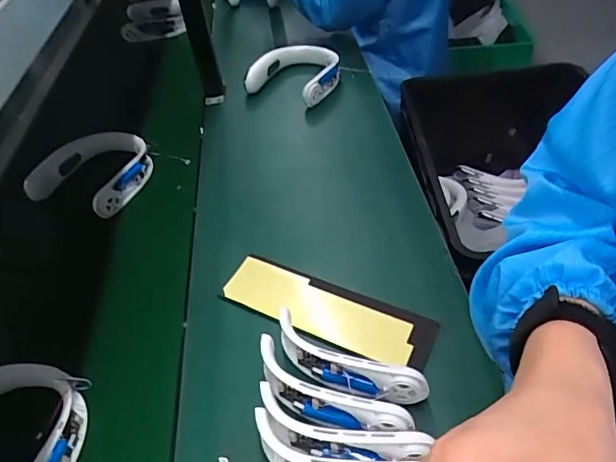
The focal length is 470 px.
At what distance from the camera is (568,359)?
218mm

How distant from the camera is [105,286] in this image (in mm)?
1072

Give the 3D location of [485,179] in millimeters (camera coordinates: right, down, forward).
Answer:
(495, -143, 1293)

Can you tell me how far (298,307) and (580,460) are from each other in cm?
49.3

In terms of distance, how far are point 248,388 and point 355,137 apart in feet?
2.619

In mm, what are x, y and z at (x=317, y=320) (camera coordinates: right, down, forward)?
(13, 123, 638)

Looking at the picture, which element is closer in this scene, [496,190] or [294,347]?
[294,347]

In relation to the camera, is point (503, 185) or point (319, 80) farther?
point (503, 185)

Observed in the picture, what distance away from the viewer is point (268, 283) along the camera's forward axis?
68.8 cm

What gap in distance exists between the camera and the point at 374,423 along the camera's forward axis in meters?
0.494

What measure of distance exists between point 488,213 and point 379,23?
2.013 feet

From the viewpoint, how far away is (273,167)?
1.161m

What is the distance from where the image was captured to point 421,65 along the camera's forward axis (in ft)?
4.404

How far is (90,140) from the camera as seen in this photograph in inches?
36.85

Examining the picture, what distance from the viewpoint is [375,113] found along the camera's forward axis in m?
1.245

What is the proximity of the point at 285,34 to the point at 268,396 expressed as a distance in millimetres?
1333

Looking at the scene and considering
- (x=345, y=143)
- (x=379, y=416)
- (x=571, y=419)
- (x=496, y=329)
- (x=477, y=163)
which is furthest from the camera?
(x=477, y=163)

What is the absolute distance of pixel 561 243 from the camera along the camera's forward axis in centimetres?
29.4

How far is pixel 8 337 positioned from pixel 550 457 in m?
1.148

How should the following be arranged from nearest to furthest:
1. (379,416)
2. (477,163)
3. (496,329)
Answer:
(496,329) < (379,416) < (477,163)

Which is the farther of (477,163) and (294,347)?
(477,163)

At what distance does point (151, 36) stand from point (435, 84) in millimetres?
827

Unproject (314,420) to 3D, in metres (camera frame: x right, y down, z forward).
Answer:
(0.008, 0.211, 0.516)
